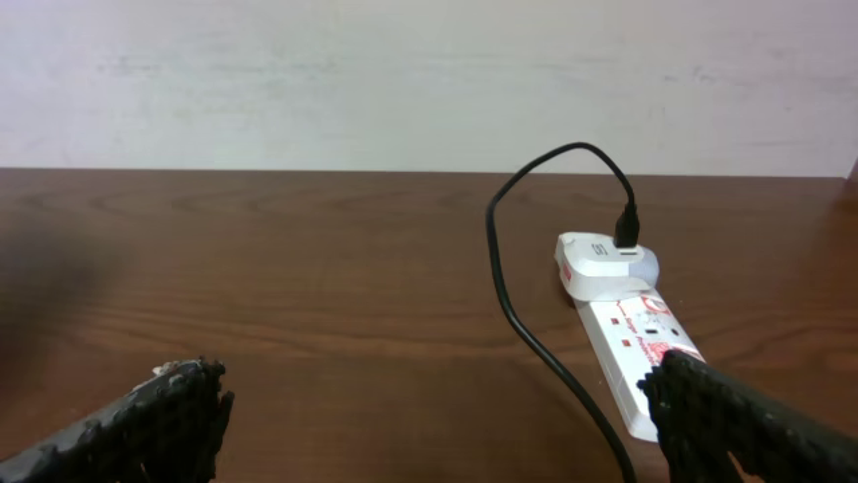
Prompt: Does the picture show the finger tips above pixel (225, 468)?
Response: Yes.

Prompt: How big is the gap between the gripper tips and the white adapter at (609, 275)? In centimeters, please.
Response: 27.2 cm.

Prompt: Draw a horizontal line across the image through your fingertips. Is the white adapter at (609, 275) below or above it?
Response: Above.

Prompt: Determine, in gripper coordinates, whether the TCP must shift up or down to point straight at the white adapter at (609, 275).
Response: Down.

